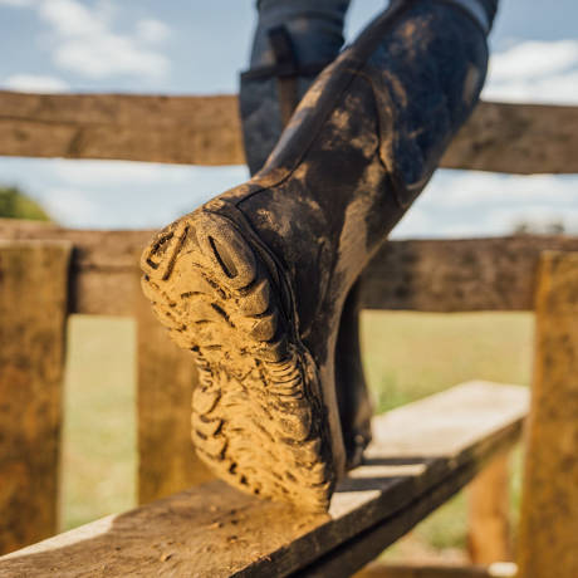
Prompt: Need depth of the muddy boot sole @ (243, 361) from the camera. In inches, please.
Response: Its depth is about 23.5 inches.

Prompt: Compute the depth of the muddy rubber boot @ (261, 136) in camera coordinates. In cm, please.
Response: Estimated at 78.0 centimeters.

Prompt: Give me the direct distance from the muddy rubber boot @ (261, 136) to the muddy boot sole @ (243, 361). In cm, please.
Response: It comes to 27.2 centimeters.

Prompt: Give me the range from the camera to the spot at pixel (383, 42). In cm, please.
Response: It's 68.2 centimeters away.

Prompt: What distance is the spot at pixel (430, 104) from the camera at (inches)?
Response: The depth is 26.7 inches.

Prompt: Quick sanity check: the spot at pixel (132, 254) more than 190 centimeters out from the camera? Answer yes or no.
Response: no

